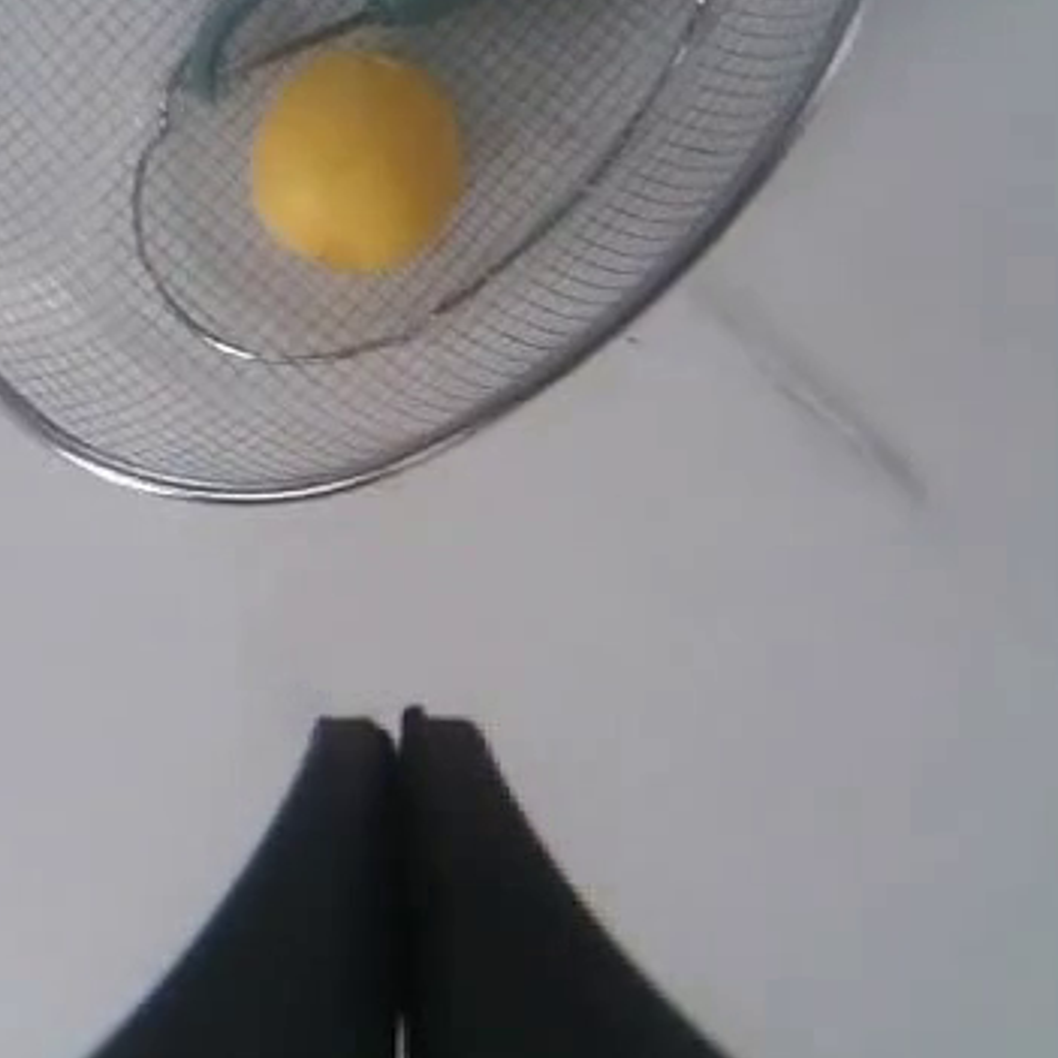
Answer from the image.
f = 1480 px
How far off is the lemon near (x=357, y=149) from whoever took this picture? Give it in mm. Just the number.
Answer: 399
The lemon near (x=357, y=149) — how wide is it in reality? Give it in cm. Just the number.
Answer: 5.8
